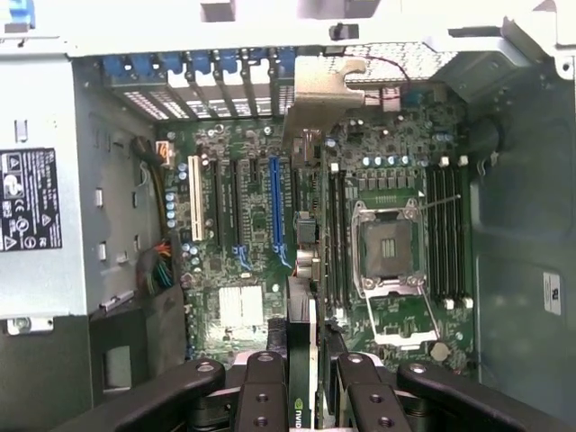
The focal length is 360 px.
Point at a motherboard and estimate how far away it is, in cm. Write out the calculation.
Pixel: (379, 198)
Edge pixels: (181, 243), (469, 230)
Span in pixels = √((469 - 181)² + (243 - 230)²) = 288 px
True span ≈ 30.5 cm
Depth = focal length × true span / span in pixels = 360 × 30.5 / 288 = 38.1 cm
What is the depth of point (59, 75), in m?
0.222
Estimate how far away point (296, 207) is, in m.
0.369
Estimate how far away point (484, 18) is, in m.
0.239
